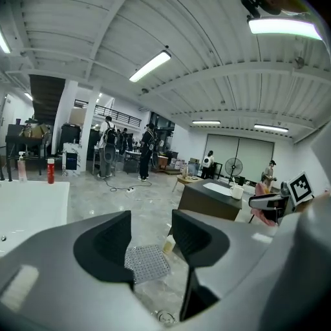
The camera is separated from the spot at pixel (241, 150) by 4.26 m.
The spot at pixel (74, 148) has a depth from the camera of 1.69 m.
The distance from the spot at pixel (74, 148) to the spot at pixel (119, 87) is 2.35 m.
The segment joining the spot at pixel (207, 141) and the spot at pixel (94, 200) has a length of 5.43 m.
The 3D distance between the spot at pixel (106, 85) and the spot at pixel (88, 112) comes to 1.04 m.
As for the spot at pixel (94, 200) and the spot at pixel (88, 112), the farther away is the spot at pixel (88, 112).
